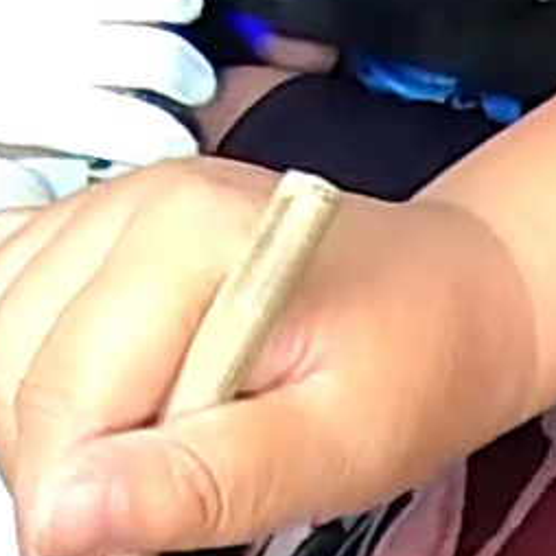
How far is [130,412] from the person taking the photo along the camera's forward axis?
8.85 inches

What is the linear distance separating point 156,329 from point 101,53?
1.142 ft

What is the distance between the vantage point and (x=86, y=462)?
20.9cm

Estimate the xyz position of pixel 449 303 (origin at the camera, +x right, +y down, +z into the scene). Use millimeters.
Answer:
(32, 5, 255)

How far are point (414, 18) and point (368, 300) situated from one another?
1.768 ft

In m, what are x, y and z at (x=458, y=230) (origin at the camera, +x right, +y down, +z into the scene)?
(0.036, -0.009, 0.270)

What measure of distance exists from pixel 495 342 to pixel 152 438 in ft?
0.256

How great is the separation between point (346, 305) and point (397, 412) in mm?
21

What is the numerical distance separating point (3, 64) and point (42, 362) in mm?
343

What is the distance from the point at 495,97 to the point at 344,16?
0.441 ft

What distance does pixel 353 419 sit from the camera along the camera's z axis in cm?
23.5

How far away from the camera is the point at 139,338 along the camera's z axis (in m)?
0.224

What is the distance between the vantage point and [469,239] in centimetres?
27.0

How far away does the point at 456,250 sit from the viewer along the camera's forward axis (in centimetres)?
26.4

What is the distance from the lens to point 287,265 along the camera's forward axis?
21.9 cm

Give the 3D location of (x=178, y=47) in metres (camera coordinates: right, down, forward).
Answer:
(-0.042, -0.096, 0.567)

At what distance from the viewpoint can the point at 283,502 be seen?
0.731 feet

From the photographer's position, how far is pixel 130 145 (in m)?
0.543
